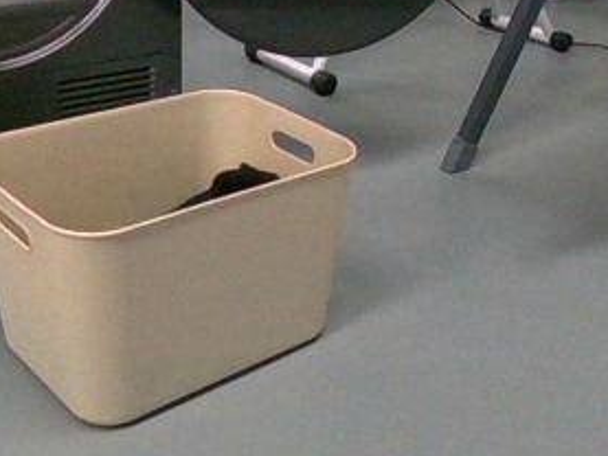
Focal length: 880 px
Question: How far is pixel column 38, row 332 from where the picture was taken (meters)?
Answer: About 0.89 meters from the camera.

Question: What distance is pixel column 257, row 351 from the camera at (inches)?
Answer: 39 inches.

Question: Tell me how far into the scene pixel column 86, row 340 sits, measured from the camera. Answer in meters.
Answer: Looks like 0.84 meters.

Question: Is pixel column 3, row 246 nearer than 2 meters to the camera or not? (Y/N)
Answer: Y

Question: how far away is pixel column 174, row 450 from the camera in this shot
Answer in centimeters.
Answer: 87 centimeters.

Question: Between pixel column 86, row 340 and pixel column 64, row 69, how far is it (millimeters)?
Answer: It's about 533 millimeters.

